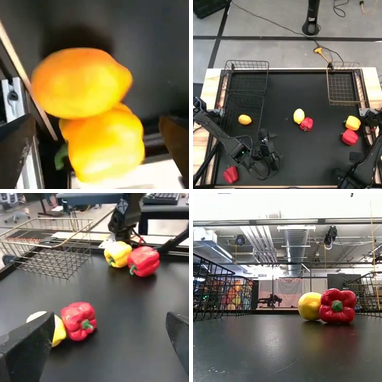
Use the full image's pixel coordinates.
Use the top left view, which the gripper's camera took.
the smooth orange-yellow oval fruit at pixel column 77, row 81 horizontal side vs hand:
left
